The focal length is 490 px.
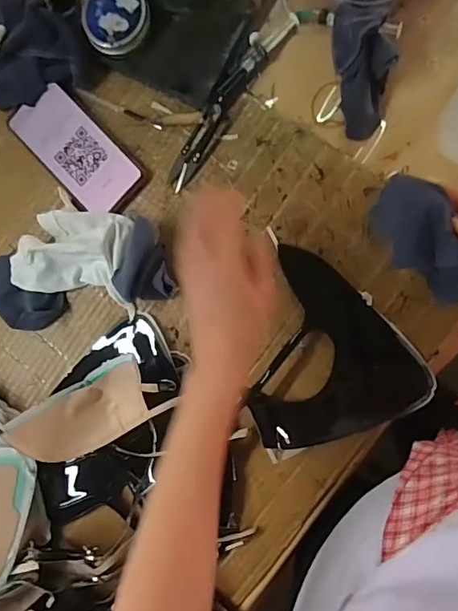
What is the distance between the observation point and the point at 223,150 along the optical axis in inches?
20.78

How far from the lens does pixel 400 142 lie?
51.0 cm

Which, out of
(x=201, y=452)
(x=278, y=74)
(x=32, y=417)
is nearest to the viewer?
(x=201, y=452)

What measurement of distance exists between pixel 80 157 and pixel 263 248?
0.742 ft

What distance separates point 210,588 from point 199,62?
490 mm

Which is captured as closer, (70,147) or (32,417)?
(32,417)

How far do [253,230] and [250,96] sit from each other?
0.139 m

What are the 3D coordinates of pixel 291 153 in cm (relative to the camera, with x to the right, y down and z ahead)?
(6.4, -15.4, 51.5)

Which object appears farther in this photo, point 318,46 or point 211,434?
point 318,46

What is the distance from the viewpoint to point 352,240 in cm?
50.2

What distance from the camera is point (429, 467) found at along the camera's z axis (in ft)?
1.298

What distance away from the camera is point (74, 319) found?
54.7 cm

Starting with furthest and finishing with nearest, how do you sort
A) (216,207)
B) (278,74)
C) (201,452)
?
(278,74) → (216,207) → (201,452)

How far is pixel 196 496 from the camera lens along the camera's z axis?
1.135 ft

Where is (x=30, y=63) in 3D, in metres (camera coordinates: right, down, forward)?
(-0.210, -0.253, 0.532)

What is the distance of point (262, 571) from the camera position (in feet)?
1.641

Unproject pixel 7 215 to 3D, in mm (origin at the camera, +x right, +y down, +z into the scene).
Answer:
(-256, -103, 566)

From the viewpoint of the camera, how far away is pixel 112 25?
51.3 centimetres

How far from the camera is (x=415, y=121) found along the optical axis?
0.510 metres

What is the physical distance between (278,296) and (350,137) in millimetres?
173

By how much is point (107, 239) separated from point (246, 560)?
0.373m

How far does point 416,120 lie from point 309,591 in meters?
0.463

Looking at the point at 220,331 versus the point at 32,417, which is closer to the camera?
the point at 220,331
